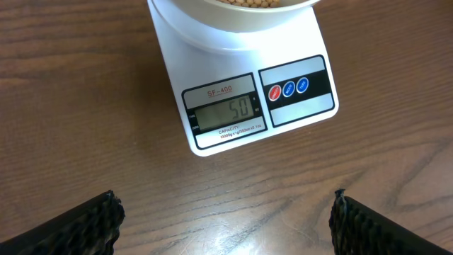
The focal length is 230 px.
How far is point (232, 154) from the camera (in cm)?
22.3
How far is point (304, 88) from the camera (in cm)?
21.9
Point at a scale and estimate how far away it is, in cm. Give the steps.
Pixel: (252, 78)
Edge pixels: (170, 80), (321, 36)
Apparent size = √((321 − 170)² + (80 − 36)²) = 157 px
Actual size ≈ 15.0 cm
Distance = focal length × actual size ÷ apparent size = 230 × 15.0 ÷ 157 = 22.0 cm
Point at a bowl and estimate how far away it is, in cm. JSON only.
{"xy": [230, 18], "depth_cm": 14.1}
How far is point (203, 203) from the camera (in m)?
0.22
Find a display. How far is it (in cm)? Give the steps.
Pixel: (222, 113)
Edge pixels: (198, 120), (251, 105)
Apparent size = √((251 − 198)² + (120 − 105)²) = 55 px
Actual size ≈ 5.0 cm
Distance = focal length × actual size ÷ apparent size = 230 × 5.0 ÷ 55 = 20.9 cm
